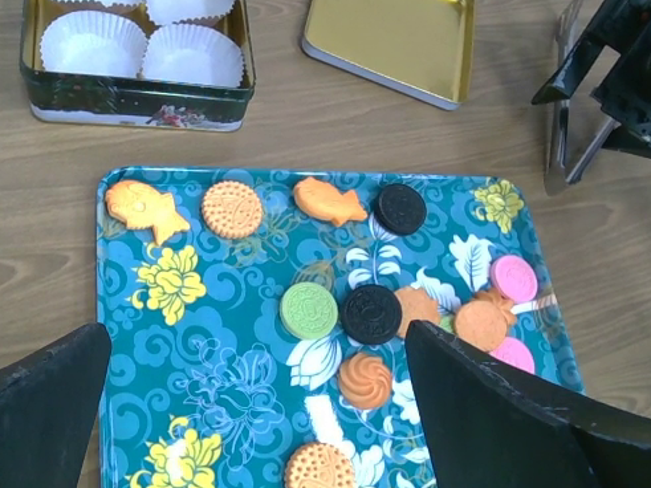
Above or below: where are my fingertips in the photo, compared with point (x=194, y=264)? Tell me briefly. The fingertips appear below point (x=194, y=264) in the photo.
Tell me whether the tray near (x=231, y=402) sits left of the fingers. yep
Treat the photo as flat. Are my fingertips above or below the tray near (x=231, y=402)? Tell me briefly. In the photo, the fingertips are above the tray near (x=231, y=402).
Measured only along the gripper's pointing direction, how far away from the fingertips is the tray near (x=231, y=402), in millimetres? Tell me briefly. The approach depth from the fingertips to the tray near (x=231, y=402) is about 76 mm.
